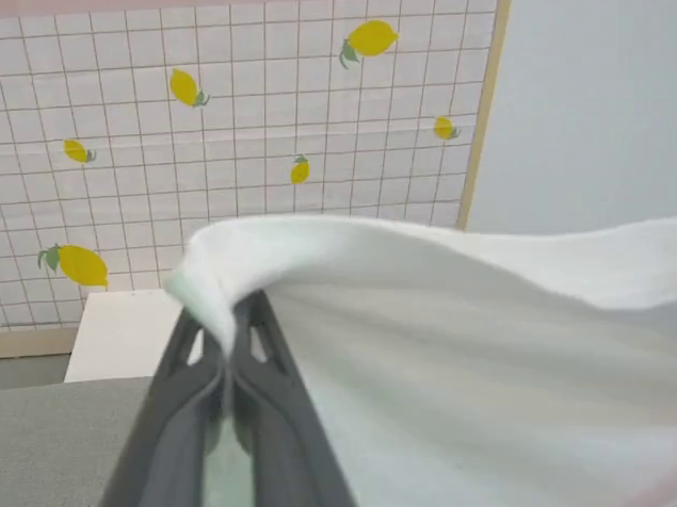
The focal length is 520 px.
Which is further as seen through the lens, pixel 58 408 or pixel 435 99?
pixel 435 99

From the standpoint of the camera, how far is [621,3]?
3.055 feet

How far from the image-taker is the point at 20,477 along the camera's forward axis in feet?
1.02

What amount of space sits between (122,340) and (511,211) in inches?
29.57

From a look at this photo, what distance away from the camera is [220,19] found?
67.8cm

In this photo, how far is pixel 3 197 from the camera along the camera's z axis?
0.70 meters

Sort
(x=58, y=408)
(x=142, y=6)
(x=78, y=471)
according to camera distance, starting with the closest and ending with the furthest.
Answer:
(x=78, y=471)
(x=58, y=408)
(x=142, y=6)

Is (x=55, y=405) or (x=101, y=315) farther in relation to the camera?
(x=101, y=315)

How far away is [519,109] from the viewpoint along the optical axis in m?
0.97

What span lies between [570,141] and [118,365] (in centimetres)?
86.4

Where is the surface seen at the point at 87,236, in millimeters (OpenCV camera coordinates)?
(-393, -28, 771)

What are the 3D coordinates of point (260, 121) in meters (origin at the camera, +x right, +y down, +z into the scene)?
(-0.112, -0.193, 0.763)

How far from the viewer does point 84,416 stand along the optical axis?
0.36m

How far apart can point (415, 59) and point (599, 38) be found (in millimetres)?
355

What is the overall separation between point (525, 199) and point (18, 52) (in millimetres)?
899

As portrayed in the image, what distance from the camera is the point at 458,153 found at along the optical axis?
34.52 inches

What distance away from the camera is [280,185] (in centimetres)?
82.0

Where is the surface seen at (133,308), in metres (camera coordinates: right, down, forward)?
(-0.329, 0.089, 0.807)

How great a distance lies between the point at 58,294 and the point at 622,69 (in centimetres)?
101.9

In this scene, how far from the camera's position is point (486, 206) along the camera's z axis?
1.06 m

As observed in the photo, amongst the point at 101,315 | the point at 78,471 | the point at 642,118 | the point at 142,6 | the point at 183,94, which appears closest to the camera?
the point at 78,471

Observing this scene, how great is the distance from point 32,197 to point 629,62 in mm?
997

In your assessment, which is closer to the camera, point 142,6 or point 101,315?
point 142,6
